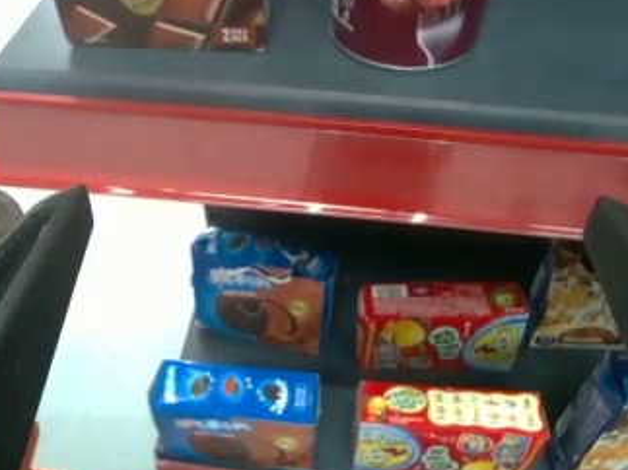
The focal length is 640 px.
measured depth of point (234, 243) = 59.7 centimeters
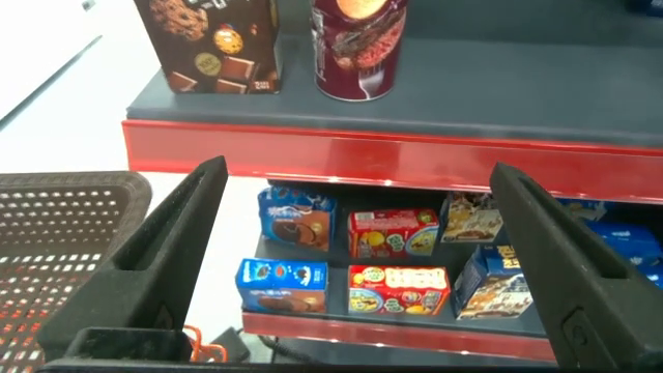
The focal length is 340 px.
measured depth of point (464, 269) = 50.1 centimeters
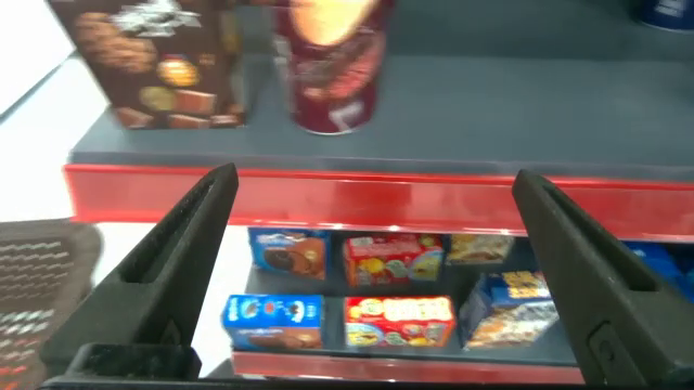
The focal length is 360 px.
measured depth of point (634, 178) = 22.0 centimeters
